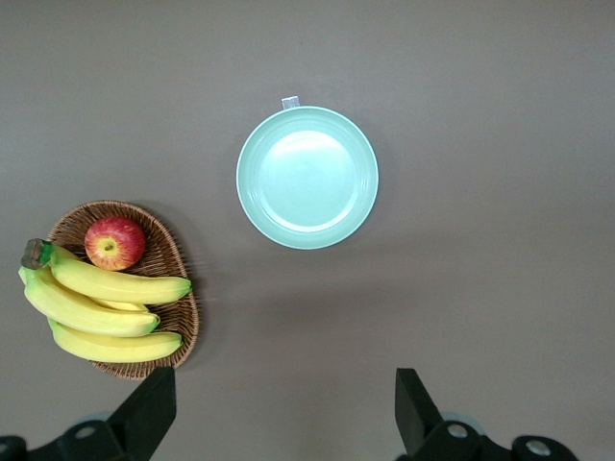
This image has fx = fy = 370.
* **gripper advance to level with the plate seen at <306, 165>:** 38.1 centimeters.
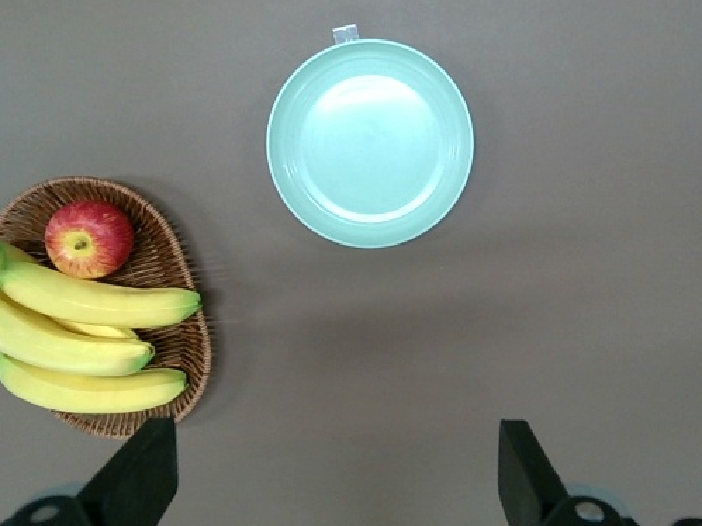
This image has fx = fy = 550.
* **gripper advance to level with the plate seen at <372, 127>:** 38.3 centimeters.
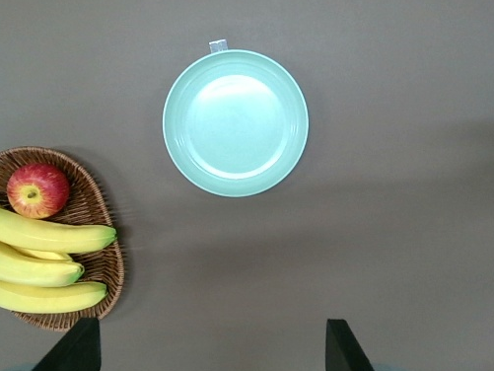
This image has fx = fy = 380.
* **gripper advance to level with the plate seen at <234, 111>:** 38.1 centimeters.
